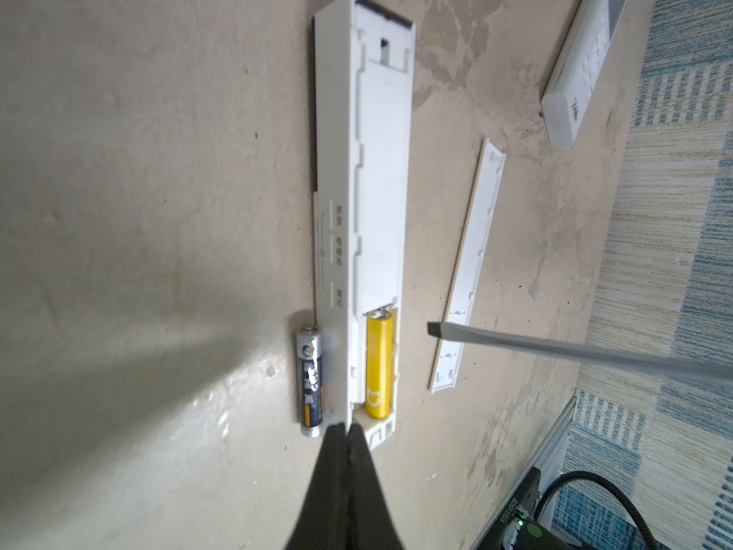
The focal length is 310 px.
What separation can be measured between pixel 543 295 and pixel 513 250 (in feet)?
0.372

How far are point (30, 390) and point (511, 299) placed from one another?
29.3cm

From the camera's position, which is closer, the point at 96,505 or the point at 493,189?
the point at 96,505

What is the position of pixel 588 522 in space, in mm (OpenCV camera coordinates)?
(419, 438, 632)

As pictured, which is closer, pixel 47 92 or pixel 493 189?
pixel 47 92

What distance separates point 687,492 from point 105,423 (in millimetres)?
782

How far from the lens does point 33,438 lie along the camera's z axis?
0.070 metres

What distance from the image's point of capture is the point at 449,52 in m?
0.153

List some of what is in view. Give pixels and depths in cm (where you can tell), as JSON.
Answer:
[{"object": "yellow battery", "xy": [380, 365], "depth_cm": 12.3}, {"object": "dark battery", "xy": [311, 380], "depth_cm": 11.8}, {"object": "screwdriver", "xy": [540, 349]}, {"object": "table", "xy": [111, 190], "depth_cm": 7.1}, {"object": "remote control", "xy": [381, 190], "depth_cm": 10.6}]

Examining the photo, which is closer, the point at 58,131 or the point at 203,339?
the point at 58,131

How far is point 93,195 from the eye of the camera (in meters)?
0.069

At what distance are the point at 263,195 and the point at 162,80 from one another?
3.8 centimetres

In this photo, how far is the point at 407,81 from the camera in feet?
0.339

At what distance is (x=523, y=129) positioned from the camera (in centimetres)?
23.1

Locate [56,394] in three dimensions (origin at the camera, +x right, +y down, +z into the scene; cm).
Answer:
(-7.7, 2.8, 7.1)

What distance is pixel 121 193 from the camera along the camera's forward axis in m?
0.072

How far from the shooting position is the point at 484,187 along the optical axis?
19.9 centimetres

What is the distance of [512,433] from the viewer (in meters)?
0.364
